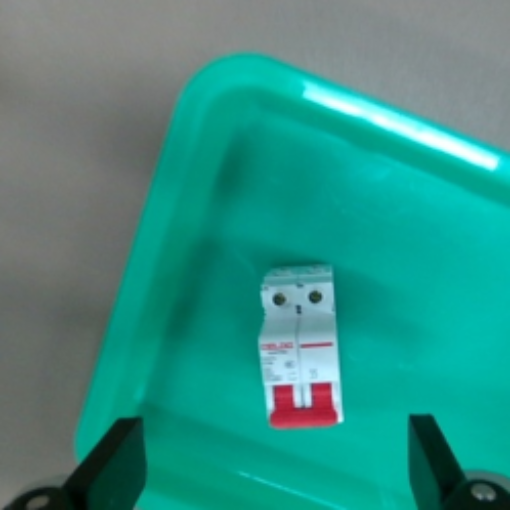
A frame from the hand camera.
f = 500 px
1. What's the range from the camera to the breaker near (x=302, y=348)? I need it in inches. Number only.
9.1
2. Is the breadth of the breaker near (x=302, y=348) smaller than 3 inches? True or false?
True.
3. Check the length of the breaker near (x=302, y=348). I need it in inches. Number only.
3.3
